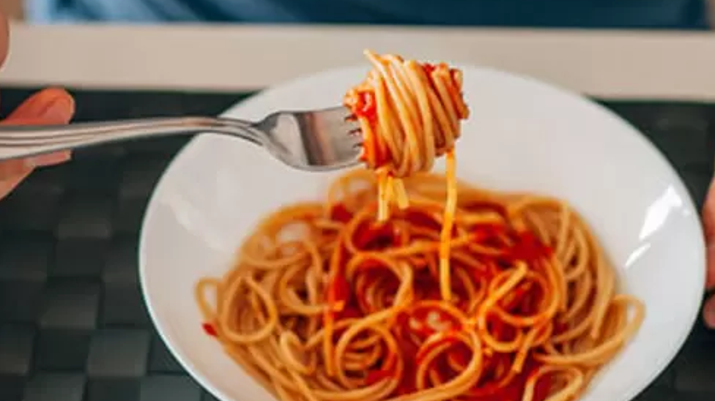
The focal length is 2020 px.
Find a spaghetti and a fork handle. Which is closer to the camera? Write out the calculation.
Spaghetti: pixel (421, 287), depth ≈ 82.8 cm
Fork handle: pixel (49, 135), depth ≈ 70.1 cm
Compare the depths: 70.1 < 82.8
Closer: fork handle
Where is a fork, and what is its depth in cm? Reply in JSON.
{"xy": [267, 133], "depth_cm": 76.9}
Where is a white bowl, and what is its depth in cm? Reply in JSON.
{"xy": [487, 158], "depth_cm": 84.5}
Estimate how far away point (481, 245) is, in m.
0.824
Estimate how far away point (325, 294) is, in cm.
81.2
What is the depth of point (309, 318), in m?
0.807
